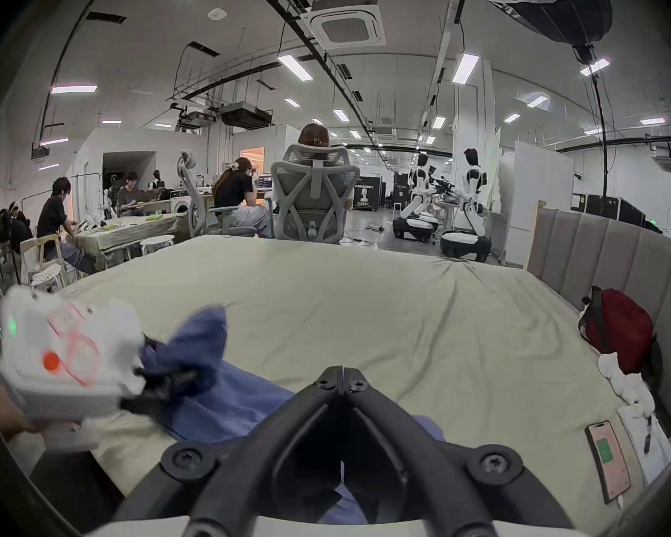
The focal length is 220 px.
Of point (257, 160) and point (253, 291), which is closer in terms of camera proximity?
point (253, 291)

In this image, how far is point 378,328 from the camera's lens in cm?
45.4

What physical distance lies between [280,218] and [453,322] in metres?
1.230

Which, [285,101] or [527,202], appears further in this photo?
[285,101]

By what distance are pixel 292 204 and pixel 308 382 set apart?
118.6 centimetres

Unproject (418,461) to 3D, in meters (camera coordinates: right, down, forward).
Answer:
(0.024, 0.057, 0.046)

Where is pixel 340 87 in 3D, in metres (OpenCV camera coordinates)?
(0.067, -4.658, 4.504)

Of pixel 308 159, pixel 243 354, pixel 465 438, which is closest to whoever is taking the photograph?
pixel 465 438

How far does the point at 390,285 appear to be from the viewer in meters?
0.674

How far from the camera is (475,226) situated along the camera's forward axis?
258.5cm

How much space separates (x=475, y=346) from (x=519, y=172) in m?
3.058

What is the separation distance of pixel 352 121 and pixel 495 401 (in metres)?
8.647

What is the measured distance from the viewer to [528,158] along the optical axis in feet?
6.332

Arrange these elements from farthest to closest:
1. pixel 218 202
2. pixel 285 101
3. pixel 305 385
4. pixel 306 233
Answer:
pixel 285 101 > pixel 218 202 > pixel 306 233 > pixel 305 385

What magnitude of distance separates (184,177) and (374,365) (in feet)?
6.163

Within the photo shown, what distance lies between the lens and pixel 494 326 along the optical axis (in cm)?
44.0

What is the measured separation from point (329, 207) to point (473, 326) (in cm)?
111.6

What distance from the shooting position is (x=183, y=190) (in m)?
2.373

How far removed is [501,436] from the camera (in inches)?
7.35

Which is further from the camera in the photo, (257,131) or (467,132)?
(257,131)

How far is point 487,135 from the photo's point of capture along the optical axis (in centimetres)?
411.0

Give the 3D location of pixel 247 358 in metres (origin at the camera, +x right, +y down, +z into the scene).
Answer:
(-0.154, 0.155, 0.347)

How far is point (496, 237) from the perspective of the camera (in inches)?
111.11
